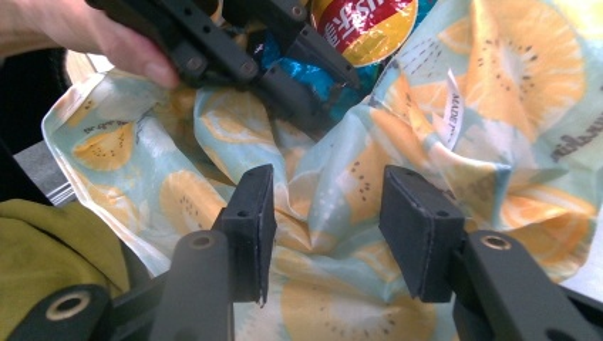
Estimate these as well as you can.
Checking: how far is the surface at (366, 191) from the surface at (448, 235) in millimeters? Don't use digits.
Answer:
Thirty-four millimetres.
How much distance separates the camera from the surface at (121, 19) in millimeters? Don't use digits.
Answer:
One hundred forty-one millimetres.
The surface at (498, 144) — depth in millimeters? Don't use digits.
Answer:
Eighty-three millimetres.
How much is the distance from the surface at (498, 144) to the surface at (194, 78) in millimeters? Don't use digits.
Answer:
One hundred twenty-eight millimetres.
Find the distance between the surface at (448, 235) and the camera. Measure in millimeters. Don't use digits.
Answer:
Sixty-nine millimetres.
